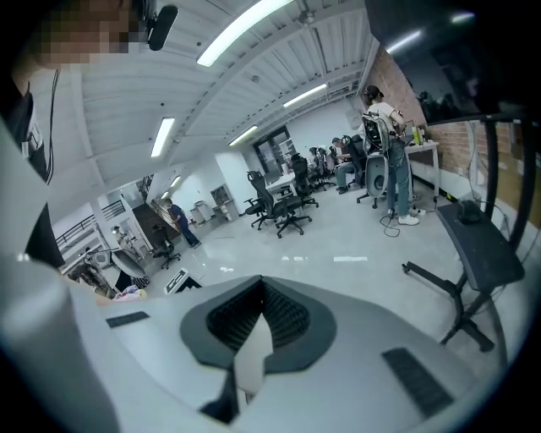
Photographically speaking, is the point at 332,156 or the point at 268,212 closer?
the point at 268,212

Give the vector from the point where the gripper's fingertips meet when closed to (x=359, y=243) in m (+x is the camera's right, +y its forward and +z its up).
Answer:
(1.000, 1.042, -0.227)

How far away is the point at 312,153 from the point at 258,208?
2178mm

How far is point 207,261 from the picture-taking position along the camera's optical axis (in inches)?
87.86

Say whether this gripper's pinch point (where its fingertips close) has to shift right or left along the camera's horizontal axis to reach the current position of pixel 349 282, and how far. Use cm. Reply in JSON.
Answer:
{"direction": "right", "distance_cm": 67.9}

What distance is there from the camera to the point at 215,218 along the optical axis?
15.310 ft

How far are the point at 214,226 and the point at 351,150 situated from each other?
4.478 meters

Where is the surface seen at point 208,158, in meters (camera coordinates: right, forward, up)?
(-1.879, 3.842, 1.925)

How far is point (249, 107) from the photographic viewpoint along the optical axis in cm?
278.0

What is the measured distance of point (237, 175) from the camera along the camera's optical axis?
4.356m

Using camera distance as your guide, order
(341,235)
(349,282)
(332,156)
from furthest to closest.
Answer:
(332,156) → (341,235) → (349,282)

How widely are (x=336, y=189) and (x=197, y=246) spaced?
3969 millimetres

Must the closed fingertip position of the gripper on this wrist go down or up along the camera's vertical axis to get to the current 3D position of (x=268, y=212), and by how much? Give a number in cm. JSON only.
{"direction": "up", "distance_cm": 11.1}

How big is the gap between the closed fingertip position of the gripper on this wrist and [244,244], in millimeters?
2243

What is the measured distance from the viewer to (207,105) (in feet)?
5.740

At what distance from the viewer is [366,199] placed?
1.848 metres

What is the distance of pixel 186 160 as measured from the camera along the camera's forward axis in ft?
12.332

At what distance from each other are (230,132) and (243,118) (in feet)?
2.347

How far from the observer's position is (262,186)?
199.9 cm

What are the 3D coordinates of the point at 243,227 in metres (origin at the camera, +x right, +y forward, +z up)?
(-0.542, 3.248, -0.274)

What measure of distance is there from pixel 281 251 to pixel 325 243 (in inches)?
22.35

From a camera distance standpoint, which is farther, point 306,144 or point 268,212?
point 306,144

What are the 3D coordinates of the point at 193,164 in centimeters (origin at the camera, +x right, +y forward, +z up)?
(-262.6, 420.2, 192.7)

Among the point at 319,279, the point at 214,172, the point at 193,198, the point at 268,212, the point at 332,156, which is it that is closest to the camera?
the point at 319,279

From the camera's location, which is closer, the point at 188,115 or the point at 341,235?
the point at 341,235

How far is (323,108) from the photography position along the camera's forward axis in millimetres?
3435

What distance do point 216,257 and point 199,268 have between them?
1.218 ft
